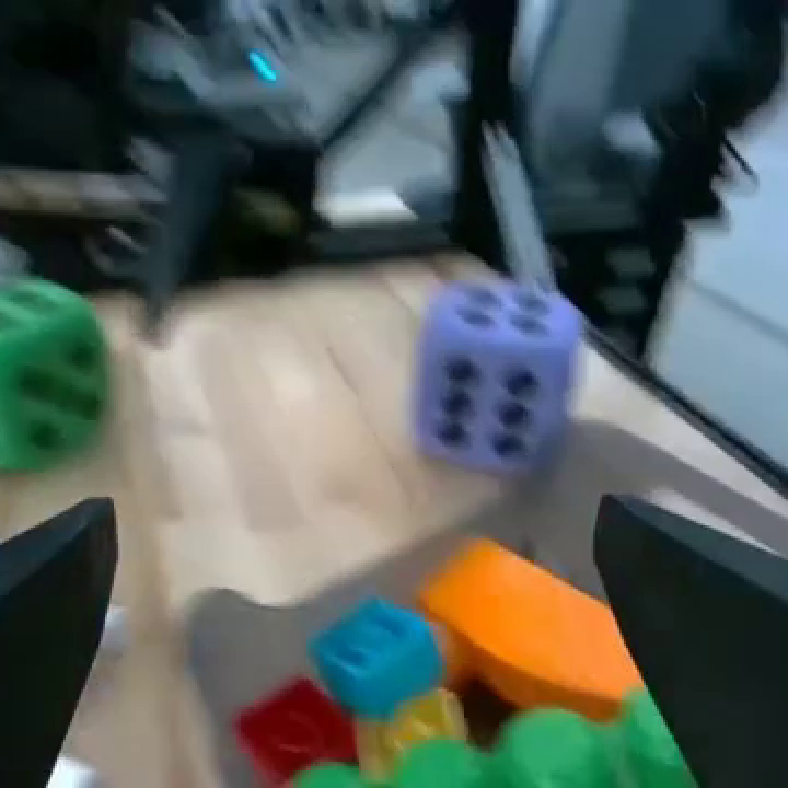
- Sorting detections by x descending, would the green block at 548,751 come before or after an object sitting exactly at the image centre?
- Before.
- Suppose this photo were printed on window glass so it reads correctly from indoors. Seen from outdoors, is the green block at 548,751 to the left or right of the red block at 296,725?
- Left.
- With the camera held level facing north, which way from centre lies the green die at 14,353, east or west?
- West.
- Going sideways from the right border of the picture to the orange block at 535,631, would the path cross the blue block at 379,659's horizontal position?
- No.
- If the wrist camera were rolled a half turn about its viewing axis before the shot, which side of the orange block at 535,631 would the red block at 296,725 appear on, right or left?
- Right.
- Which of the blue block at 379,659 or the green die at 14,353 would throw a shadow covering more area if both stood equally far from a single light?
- The green die.
